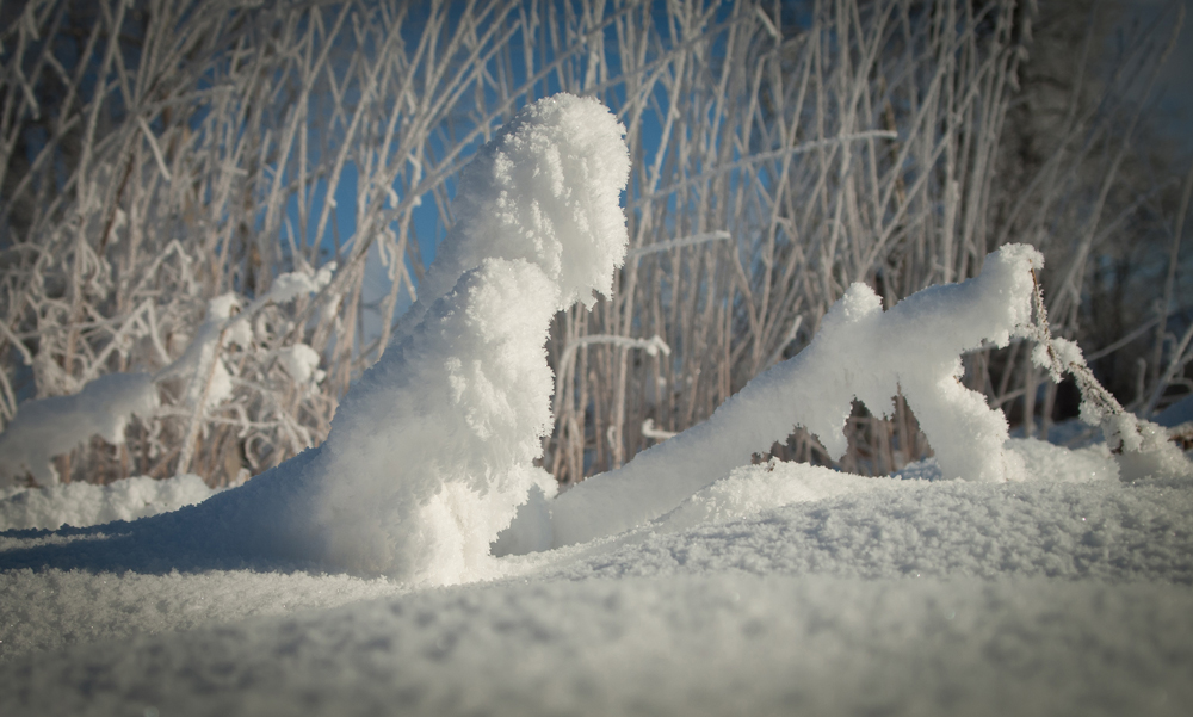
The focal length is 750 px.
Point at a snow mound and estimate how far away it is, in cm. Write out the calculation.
Location: (430, 385)
Edges: (272, 567), (625, 147)
Span in pixels = √((625 - 272)² + (567 - 147)²) = 549 px
Actual span ≈ 38.0 cm
Distance = focal length · actual span / span in pixels = 750 · 38.0 / 549 = 51.9 cm
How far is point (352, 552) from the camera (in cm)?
53.2
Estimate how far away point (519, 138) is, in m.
0.525
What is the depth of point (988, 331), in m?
0.585
